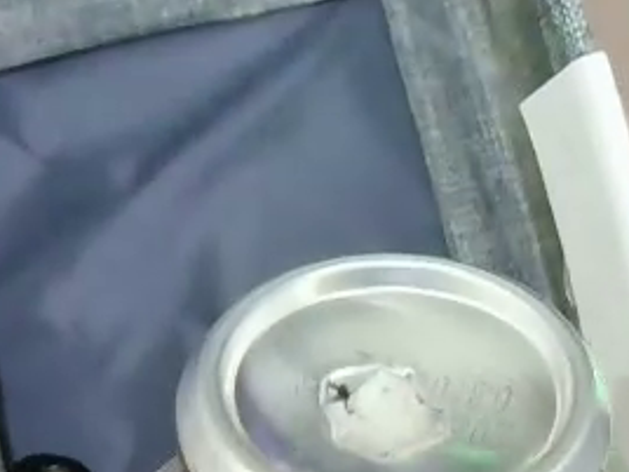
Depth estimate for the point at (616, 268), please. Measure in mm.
~211 millimetres
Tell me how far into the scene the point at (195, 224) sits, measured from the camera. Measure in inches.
~11 inches
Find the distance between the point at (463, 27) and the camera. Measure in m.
~0.29 metres
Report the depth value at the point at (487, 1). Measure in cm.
~27 centimetres
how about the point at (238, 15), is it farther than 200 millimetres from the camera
yes
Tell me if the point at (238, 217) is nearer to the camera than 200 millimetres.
no
